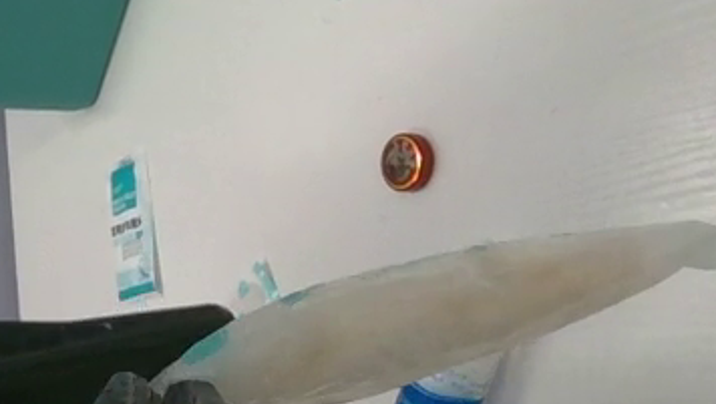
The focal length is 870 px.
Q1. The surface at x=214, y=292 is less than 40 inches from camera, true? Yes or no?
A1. yes

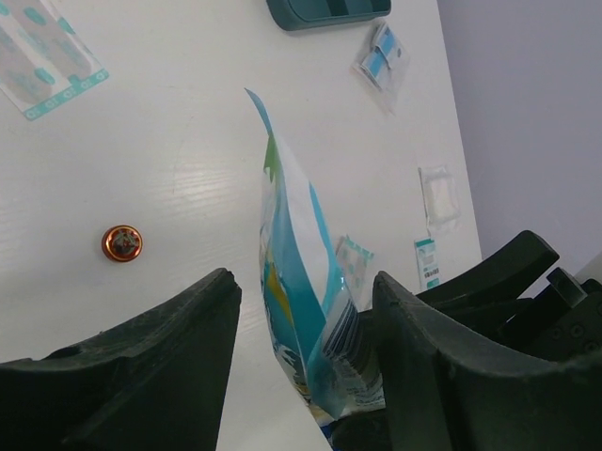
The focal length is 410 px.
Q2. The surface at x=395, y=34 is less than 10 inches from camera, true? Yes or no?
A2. no

